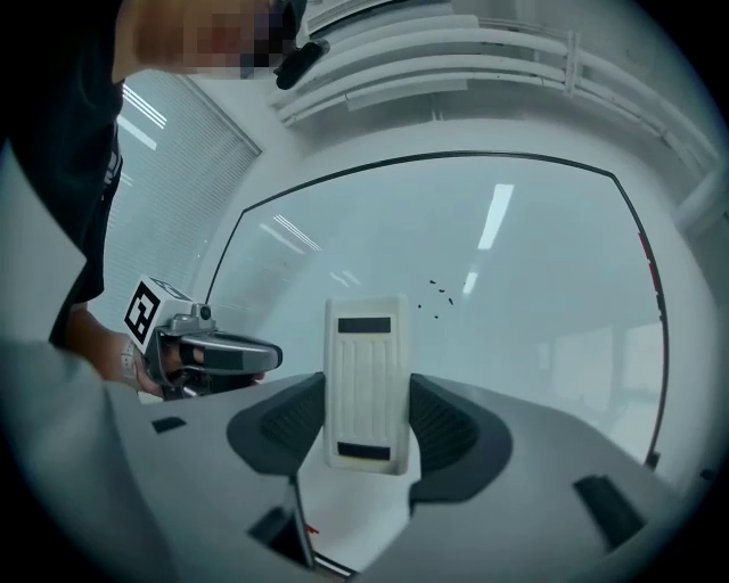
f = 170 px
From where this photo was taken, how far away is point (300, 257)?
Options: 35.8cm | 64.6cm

35.8cm

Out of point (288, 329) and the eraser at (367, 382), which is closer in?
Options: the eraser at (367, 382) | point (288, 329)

the eraser at (367, 382)

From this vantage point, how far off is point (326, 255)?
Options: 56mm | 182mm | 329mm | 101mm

329mm

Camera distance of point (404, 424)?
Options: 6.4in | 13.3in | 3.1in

3.1in

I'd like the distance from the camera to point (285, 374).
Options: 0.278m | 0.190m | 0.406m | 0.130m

0.278m

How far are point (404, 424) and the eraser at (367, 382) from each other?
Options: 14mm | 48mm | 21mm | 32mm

32mm

